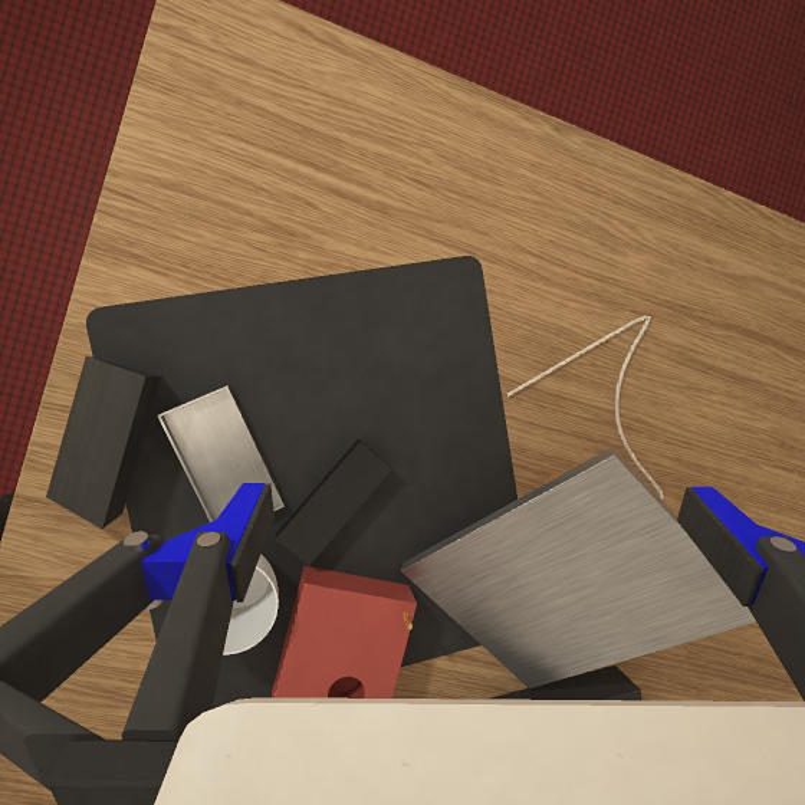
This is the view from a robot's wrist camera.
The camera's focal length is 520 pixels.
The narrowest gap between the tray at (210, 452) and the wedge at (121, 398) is 0.7 cm.
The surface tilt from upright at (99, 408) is 54 degrees.
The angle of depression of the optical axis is 79 degrees.
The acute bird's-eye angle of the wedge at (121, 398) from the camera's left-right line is 74 degrees.
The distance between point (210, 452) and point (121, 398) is 7.5 cm.
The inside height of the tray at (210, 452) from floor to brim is 0.8 cm.
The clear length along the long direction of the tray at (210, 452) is 10.1 cm.
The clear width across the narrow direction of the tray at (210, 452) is 5.2 cm.
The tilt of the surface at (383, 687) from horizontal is 0 degrees.
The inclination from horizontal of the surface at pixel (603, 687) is 90 degrees.
